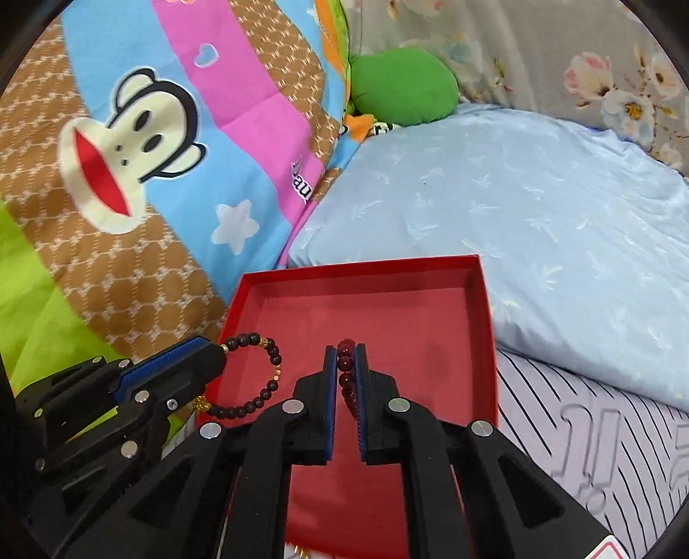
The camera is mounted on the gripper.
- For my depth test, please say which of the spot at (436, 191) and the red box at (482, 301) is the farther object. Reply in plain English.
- The spot at (436, 191).
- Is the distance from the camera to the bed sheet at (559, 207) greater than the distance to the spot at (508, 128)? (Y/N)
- N.
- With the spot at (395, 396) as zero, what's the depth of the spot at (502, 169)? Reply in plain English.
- My estimate is 11.4 in.
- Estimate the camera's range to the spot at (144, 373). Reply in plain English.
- I'd say 3.4 in.
